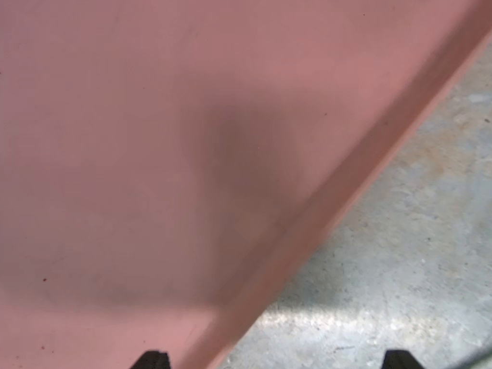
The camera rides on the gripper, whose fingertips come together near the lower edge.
Work out how far the gripper fingertips are from the pink tray seen at <128, 80>. Report lengths in cm. Digits only. Answer: 10.6
